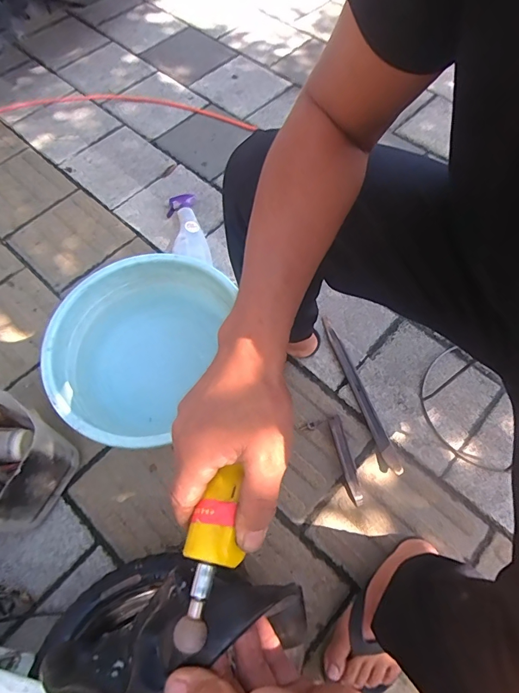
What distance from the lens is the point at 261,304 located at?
0.305 metres

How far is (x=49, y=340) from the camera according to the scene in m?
0.704

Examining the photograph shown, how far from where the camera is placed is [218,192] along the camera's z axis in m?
1.050

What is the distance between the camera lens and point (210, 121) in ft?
3.813

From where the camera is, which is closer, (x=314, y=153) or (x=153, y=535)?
(x=314, y=153)

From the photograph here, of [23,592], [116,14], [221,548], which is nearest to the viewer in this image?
[221,548]

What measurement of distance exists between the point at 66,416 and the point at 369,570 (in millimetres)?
581

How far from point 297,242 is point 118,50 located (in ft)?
4.485

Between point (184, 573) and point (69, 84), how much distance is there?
4.633 feet

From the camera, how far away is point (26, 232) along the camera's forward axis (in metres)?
0.994

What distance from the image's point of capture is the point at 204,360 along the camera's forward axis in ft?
2.823

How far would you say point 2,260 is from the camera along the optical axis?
95.7 cm

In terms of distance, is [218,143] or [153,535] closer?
[153,535]

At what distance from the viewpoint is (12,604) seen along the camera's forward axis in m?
0.645

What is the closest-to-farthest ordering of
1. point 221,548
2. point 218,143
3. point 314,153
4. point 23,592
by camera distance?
point 221,548
point 314,153
point 23,592
point 218,143

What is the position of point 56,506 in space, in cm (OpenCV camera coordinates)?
(-36.9, 29.1, 72.5)

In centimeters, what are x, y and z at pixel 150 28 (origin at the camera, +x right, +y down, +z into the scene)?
(-35.6, -104.3, 130.5)

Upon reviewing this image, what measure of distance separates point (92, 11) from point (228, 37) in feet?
1.400

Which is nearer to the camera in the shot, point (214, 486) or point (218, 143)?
point (214, 486)

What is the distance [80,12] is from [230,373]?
4.618 feet

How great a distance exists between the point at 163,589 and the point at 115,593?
0.280 meters

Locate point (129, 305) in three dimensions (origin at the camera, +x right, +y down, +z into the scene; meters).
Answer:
(-0.267, -0.083, 0.816)

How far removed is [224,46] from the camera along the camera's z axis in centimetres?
131.4
